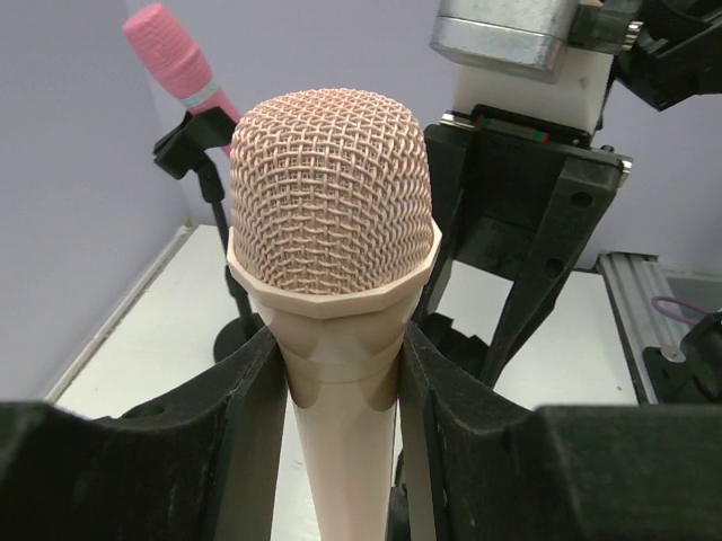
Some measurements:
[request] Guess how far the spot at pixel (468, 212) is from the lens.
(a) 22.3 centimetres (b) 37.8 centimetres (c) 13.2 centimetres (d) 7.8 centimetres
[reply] a
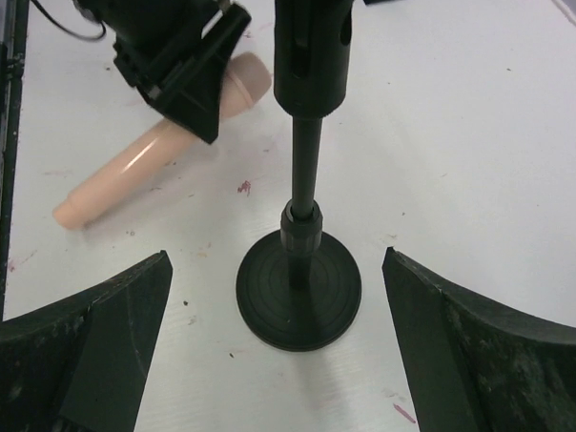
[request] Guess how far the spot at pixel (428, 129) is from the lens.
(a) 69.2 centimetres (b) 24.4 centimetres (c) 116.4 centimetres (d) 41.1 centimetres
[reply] d
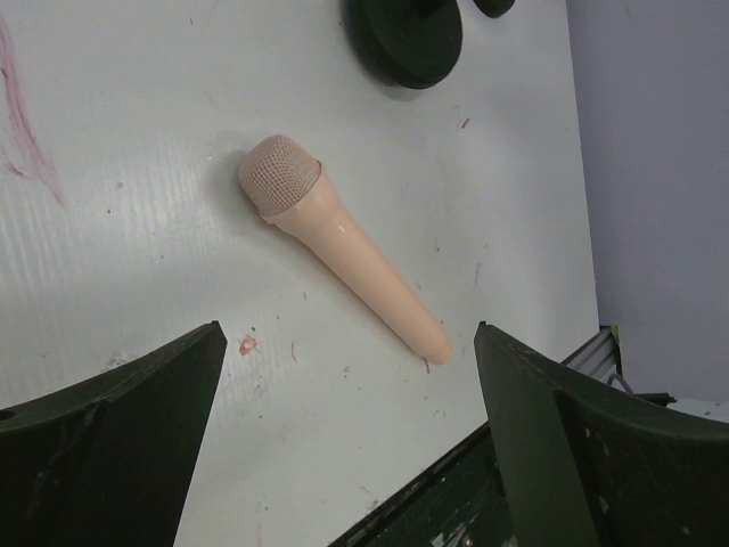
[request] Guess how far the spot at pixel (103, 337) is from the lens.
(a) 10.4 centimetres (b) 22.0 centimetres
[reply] b
